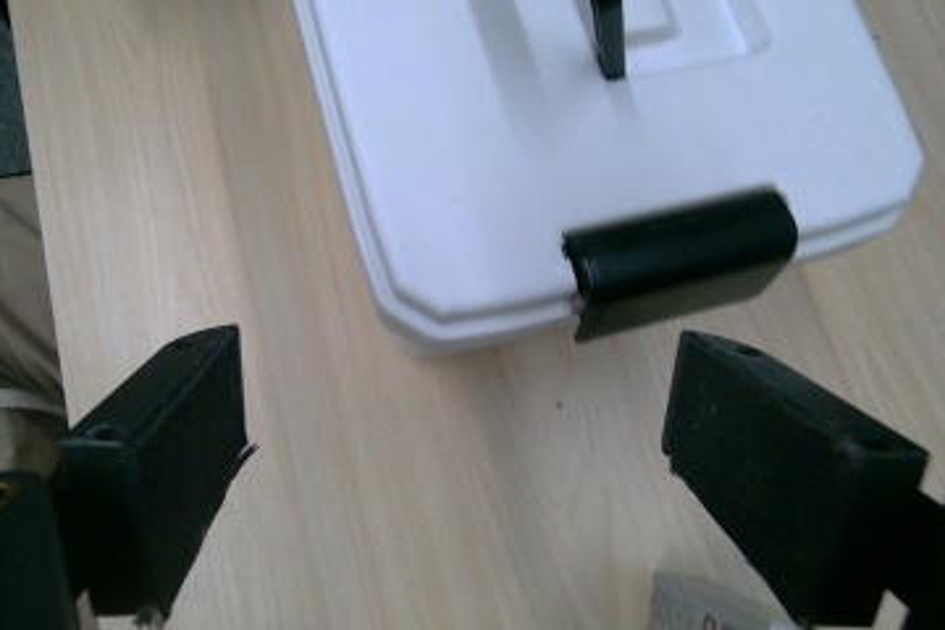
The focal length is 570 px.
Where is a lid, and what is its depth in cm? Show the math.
Position in the image: (526, 145)
Edges: (339, 171), (920, 171)
Apparent span = 920 − 339 = 581 px
True span ≈ 17.5 cm
Distance = focal length × true span / apparent span = 570 × 17.5 / 581 = 17.2 cm
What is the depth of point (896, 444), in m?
0.063
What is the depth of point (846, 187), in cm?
16.9
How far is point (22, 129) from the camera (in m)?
1.000
